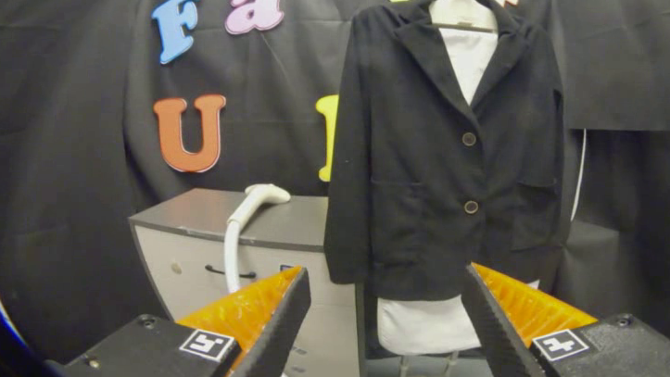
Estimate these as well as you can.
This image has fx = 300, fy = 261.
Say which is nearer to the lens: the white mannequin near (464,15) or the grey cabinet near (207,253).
the white mannequin
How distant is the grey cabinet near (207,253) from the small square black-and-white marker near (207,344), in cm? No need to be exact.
55 cm
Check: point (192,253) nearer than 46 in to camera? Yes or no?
yes
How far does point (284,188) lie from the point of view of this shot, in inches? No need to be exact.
39 in
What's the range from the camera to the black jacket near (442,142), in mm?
451 mm
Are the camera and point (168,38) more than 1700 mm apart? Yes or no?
no
